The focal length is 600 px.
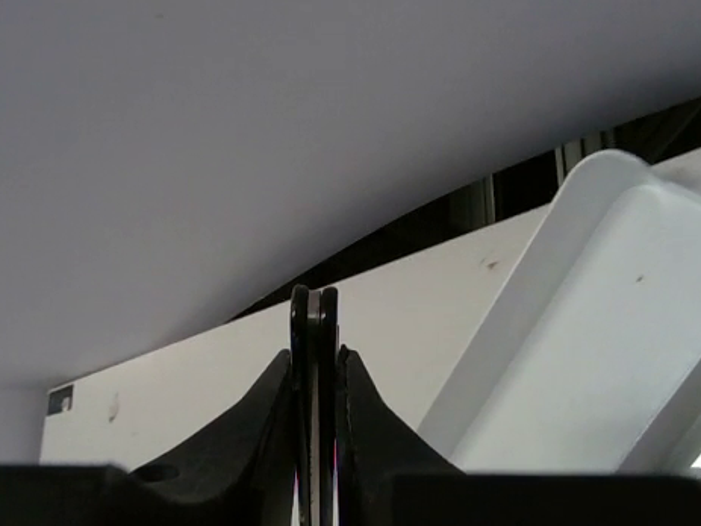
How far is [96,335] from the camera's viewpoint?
58.1 cm

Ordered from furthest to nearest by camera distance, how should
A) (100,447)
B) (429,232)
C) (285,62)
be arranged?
(100,447) → (429,232) → (285,62)

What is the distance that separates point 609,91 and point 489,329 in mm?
114

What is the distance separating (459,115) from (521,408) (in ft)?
0.449

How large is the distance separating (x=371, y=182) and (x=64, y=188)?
0.160 m

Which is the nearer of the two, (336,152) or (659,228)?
(659,228)

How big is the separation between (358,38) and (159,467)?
18.0cm

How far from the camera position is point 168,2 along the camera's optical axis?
0.649ft

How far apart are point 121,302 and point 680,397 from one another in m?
0.415

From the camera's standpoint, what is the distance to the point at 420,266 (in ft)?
1.140

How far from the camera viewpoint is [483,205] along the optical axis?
1.091 feet

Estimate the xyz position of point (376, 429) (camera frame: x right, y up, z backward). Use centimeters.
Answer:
(0.4, -2.6, -9.2)

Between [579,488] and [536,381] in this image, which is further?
[536,381]

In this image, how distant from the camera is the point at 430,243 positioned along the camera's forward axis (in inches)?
13.94

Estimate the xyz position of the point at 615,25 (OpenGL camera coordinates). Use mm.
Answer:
(95, 85, -217)

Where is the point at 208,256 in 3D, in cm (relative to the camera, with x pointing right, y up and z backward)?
(-9.8, 0.4, -40.7)

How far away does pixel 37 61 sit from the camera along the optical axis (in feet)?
0.720

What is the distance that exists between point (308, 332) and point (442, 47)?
0.483 ft

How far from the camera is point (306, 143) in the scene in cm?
28.1

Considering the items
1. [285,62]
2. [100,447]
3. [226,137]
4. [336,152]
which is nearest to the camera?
[285,62]

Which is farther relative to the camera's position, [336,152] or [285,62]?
[336,152]

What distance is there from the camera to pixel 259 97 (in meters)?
0.246

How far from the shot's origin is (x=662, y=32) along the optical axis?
0.222 metres
